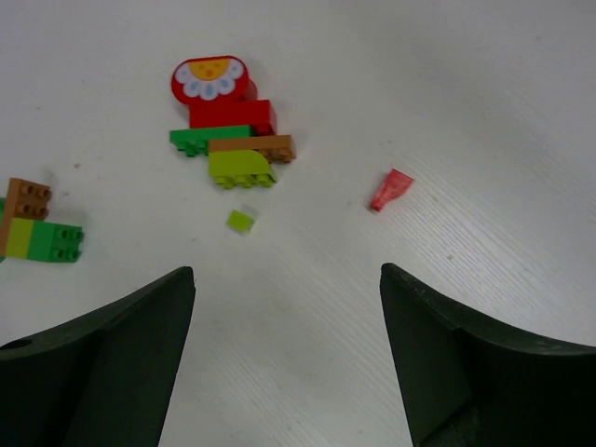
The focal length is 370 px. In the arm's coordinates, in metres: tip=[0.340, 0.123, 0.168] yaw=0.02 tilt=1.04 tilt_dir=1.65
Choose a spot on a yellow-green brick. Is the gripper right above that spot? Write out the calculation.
Yellow-green brick: at (21, 227)
Where the gripper would land: (311, 279)
Gap right in the image: about -0.230 m
Gap up in the image: about 0.042 m
Image right, in the arm's axes = (cos(yaw), sin(yaw)) = (cos(0.02), sin(0.02)) = (1.000, 0.020)
Image up, in the arm's axes = (-sin(yaw), cos(yaw)) = (-0.020, 1.000)
Move = gap right * image right + gap up * image up = -0.230 * (1.000, 0.020) + 0.042 * (-0.020, 1.000) = (-0.231, 0.037) m
Target = tip + move = (0.340, 0.123) + (-0.231, 0.037) = (0.109, 0.160) m
Length of the move = sqrt((-0.231)^2 + 0.037^2) = 0.234 m
Lined up (within 0.02 m)? 0.234 >= 0.02, so no
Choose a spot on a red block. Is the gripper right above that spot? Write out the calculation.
Red block: at (255, 114)
Where the gripper would land: (311, 279)
Gap right in the image: about -0.039 m
Gap up in the image: about 0.123 m
Image right, in the arm's axes = (cos(yaw), sin(yaw)) = (cos(0.02), sin(0.02)) = (1.000, 0.020)
Image up, in the arm's axes = (-sin(yaw), cos(yaw)) = (-0.020, 1.000)
Move = gap right * image right + gap up * image up = -0.039 * (1.000, 0.020) + 0.123 * (-0.020, 1.000) = (-0.041, 0.122) m
Target = tip + move = (0.340, 0.123) + (-0.041, 0.122) = (0.299, 0.245) m
Length of the move = sqrt((-0.041)^2 + 0.122^2) = 0.129 m
Lined up (within 0.02 m)? 0.129 >= 0.02, so no
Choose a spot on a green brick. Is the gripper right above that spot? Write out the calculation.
Green brick: at (54, 242)
Where the gripper would land: (311, 279)
Gap right in the image: about -0.202 m
Gap up in the image: about 0.030 m
Image right, in the arm's axes = (cos(yaw), sin(yaw)) = (cos(0.02), sin(0.02)) = (1.000, 0.020)
Image up, in the arm's axes = (-sin(yaw), cos(yaw)) = (-0.020, 1.000)
Move = gap right * image right + gap up * image up = -0.202 * (1.000, 0.020) + 0.030 * (-0.020, 1.000) = (-0.203, 0.026) m
Target = tip + move = (0.340, 0.123) + (-0.203, 0.026) = (0.137, 0.149) m
Length of the move = sqrt((-0.203)^2 + 0.026^2) = 0.205 m
Lined up (within 0.02 m)? 0.205 >= 0.02, so no
